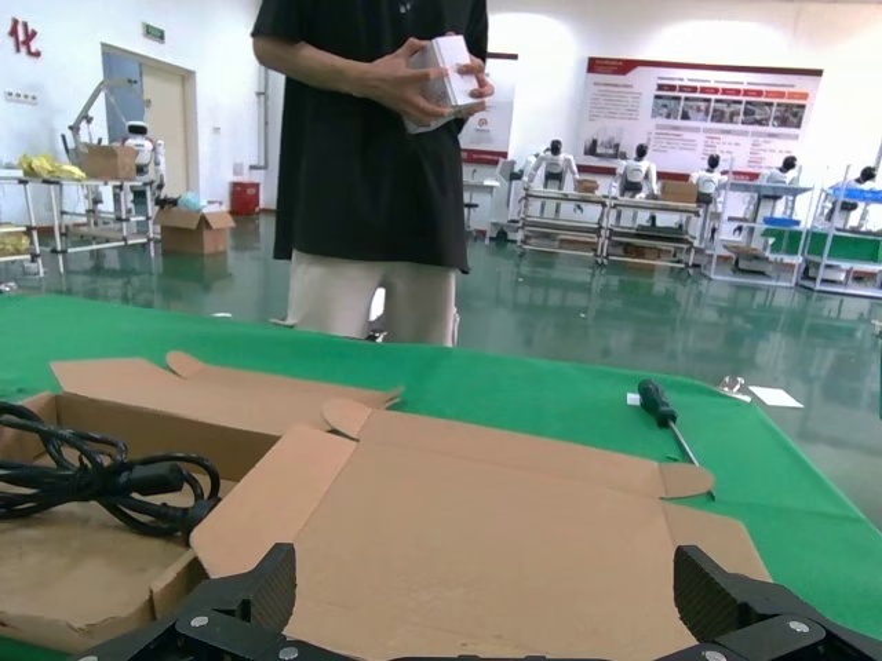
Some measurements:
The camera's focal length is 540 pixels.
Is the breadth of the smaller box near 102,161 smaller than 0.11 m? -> nope
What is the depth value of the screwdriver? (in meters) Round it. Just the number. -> 0.7
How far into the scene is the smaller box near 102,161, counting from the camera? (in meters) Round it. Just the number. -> 4.3
